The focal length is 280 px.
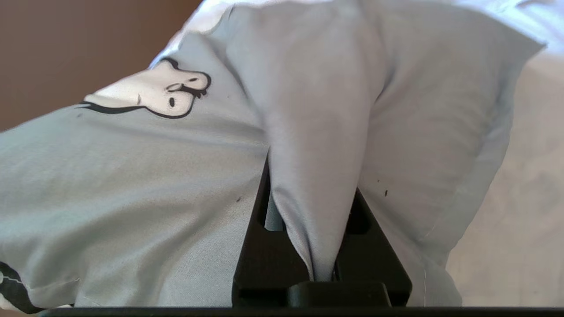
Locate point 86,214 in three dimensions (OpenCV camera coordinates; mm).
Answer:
(-89, 25, 127)

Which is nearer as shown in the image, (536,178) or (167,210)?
(167,210)

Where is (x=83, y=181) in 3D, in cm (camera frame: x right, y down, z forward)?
(-9.5, 1.0, 13.4)

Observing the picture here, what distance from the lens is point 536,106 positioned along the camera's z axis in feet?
1.221

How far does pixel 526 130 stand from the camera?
35.6cm

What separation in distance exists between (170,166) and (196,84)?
0.048m

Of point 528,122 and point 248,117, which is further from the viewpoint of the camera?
point 528,122

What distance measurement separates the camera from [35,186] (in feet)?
0.444

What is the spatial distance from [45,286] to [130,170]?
0.063m

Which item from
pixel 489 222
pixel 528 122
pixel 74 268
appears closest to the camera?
pixel 74 268

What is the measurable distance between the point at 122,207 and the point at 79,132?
51 mm

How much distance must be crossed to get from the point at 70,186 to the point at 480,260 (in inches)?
13.47

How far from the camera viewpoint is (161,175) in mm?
132

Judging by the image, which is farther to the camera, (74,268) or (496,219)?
(496,219)

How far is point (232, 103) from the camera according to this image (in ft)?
0.471

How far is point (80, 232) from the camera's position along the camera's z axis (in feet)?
0.410

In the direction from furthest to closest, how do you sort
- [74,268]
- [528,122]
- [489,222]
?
1. [528,122]
2. [489,222]
3. [74,268]

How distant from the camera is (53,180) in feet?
0.444

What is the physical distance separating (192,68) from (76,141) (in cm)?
7.1

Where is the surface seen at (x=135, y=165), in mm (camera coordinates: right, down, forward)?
(-70, 3, 135)

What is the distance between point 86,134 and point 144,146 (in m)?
0.034

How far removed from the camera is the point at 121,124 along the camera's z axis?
14.4 cm

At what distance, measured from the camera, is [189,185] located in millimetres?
133
